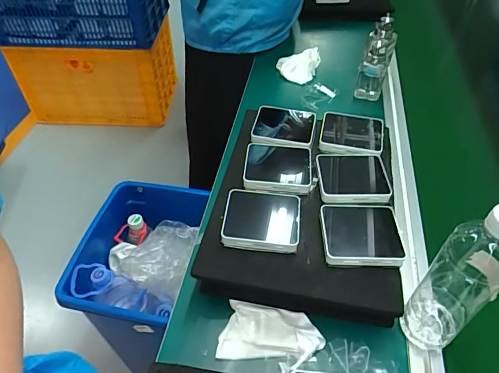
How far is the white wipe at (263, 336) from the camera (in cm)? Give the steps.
Endpoints: (224, 327), (324, 346)
Real size ~ 12.5 cm
Apparent size = sqrt((324 - 224)**2 + (346 - 327)**2) = 102 px
Focal length ~ 400 px
Depth = focal length * real size / apparent size = 400 * 12.5 / 102 = 49.0 cm
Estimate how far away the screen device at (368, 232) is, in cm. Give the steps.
Endpoints: (322, 235), (400, 235)
Real size ~ 10.1 cm
Apparent size = 400 - 322 = 78 px
Depth = focal length * real size / apparent size = 400 * 10.1 / 78 = 51.8 cm
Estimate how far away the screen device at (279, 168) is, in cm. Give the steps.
Endpoints: (242, 176), (315, 183)
Real size ~ 10.8 cm
Apparent size = sqrt((315 - 242)**2 + (183 - 176)**2) = 73 px
Depth = focal length * real size / apparent size = 400 * 10.8 / 73 = 59.2 cm
